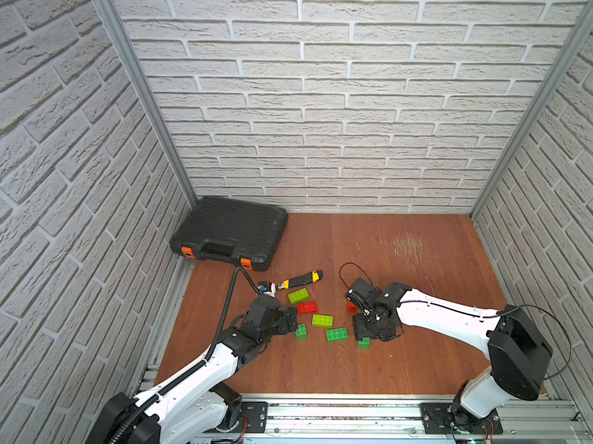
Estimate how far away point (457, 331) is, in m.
0.51
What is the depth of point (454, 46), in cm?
78.7
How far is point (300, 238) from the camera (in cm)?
115.1
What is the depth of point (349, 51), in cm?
79.5
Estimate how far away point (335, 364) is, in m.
0.85
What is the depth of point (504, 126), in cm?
97.7
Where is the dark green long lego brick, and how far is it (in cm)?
(335, 335), 88.6 cm
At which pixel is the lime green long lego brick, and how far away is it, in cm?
(298, 296), 96.9 cm
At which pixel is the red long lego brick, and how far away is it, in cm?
(302, 308), 94.0 cm
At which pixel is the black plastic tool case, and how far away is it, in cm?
(249, 235), 105.7 cm
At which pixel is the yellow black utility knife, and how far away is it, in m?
(314, 276), 1.023 m
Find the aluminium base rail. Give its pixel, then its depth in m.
(294, 429), 0.744 m
